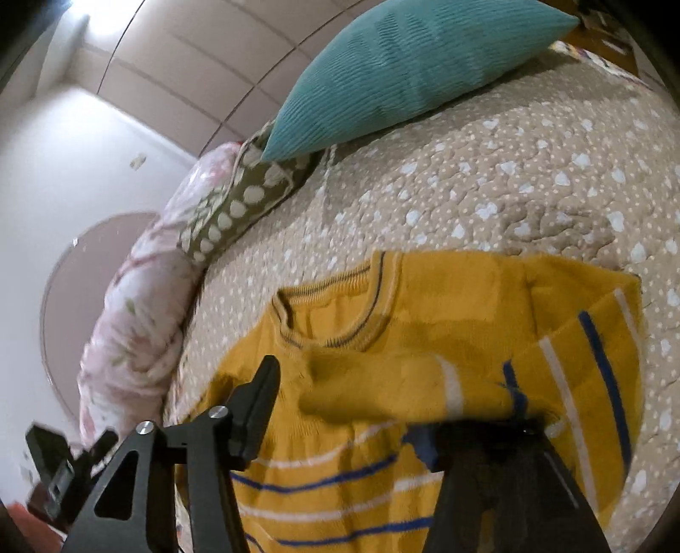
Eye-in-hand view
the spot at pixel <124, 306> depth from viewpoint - 0.483 m
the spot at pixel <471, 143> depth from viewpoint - 0.168 m
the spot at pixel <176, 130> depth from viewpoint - 1.607 m
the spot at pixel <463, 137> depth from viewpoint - 0.177 m
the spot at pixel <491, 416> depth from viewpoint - 0.064 m
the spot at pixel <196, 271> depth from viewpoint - 0.654 m
